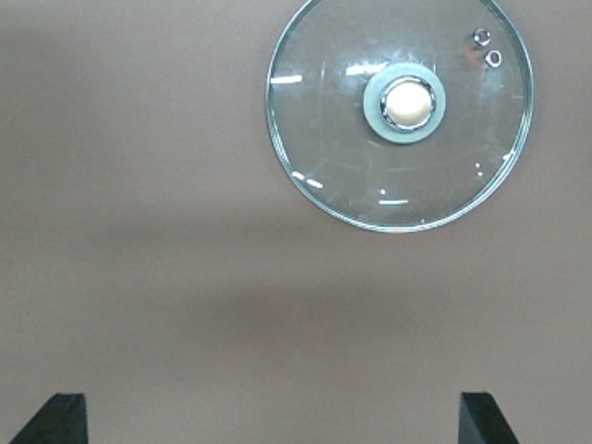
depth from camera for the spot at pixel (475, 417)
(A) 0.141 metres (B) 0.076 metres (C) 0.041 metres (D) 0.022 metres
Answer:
A
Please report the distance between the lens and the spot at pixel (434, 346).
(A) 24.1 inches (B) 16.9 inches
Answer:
A
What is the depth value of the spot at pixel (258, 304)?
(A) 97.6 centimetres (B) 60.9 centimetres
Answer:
B
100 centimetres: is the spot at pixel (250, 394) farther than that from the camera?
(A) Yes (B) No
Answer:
B
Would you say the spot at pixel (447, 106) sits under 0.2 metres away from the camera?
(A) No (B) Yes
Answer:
A
